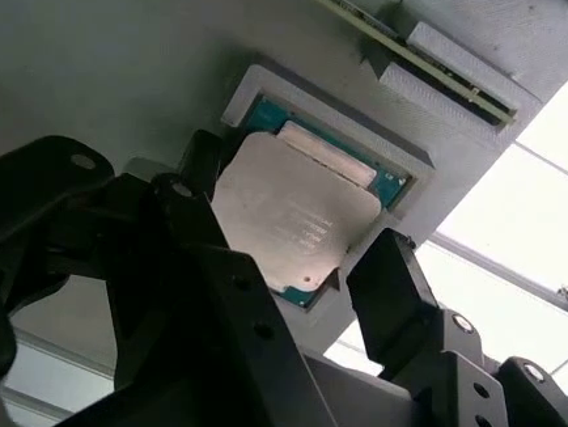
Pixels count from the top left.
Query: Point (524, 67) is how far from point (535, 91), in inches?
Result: They're about 0.3 inches apart.
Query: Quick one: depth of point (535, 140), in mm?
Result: Point (535, 140) sits about 156 millimetres away.
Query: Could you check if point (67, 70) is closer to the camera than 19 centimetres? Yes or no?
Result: yes
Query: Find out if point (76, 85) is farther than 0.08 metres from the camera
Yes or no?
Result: yes
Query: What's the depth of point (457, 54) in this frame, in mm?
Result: Its depth is about 116 millimetres.
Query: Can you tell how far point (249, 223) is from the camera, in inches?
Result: Around 5.8 inches.
